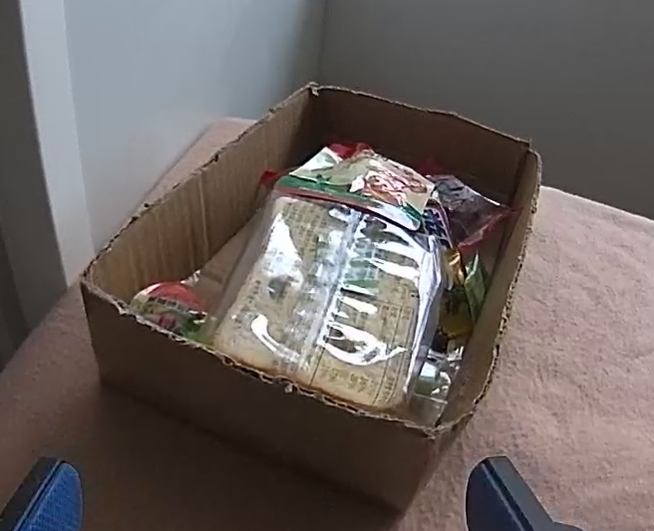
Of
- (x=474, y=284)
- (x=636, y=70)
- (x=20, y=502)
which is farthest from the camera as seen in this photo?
(x=636, y=70)

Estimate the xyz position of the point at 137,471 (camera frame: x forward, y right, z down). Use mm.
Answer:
(236, -78, 86)

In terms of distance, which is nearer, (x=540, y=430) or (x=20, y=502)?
(x=20, y=502)

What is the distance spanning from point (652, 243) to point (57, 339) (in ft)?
1.36

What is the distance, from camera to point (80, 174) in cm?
31.2

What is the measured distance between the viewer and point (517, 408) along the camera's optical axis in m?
0.29

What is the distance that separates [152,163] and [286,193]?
0.507 feet

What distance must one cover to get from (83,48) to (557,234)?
1.076ft

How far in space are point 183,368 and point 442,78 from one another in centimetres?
72.6

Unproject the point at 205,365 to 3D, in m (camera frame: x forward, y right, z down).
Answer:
(0.219, -0.044, 0.036)

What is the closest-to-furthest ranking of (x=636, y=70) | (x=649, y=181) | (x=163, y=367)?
(x=163, y=367)
(x=636, y=70)
(x=649, y=181)

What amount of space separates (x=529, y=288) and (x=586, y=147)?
585 mm

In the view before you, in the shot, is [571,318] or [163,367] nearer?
[163,367]

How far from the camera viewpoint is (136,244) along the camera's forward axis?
272 mm

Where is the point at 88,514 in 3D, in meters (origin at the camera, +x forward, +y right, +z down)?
(0.216, -0.094, 0.099)

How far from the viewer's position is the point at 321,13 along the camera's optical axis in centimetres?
80.7

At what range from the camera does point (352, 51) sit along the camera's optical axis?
85.3cm

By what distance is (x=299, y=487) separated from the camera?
0.24 meters

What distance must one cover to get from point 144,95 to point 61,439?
0.23 metres

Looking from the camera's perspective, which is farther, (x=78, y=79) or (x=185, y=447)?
(x=78, y=79)

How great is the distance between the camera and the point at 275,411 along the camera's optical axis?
0.710 feet

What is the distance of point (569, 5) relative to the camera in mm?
737

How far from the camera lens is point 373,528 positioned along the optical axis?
0.754 ft
